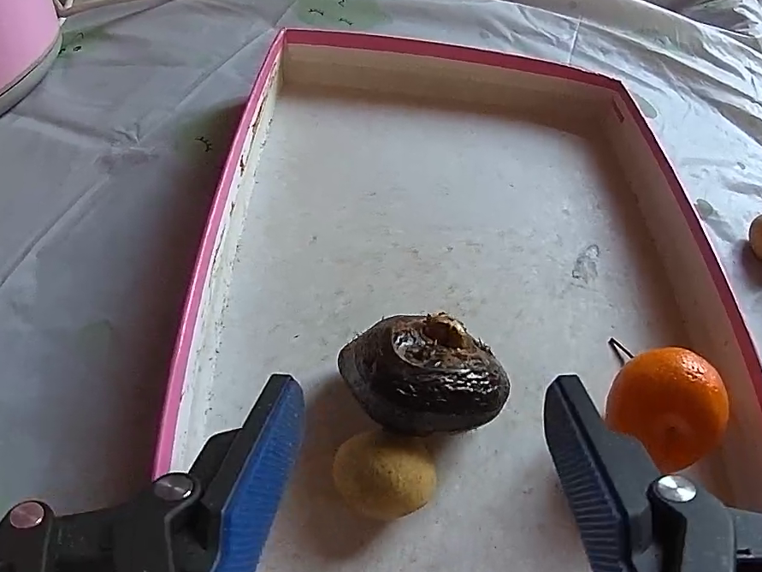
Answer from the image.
Were the photo printed and hung upside down on a wall, which of the dark wrinkled fruit at pixel (417,374) or the small tan fruit at pixel (384,475) would be seen nearer the floor? Answer in JSON.
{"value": "the dark wrinkled fruit"}
Scanning this photo from top to bottom, which do you reach first, the small tan fruit at pixel (384,475) or the dark wrinkled fruit at pixel (417,374)? Answer in JSON.
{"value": "the dark wrinkled fruit"}
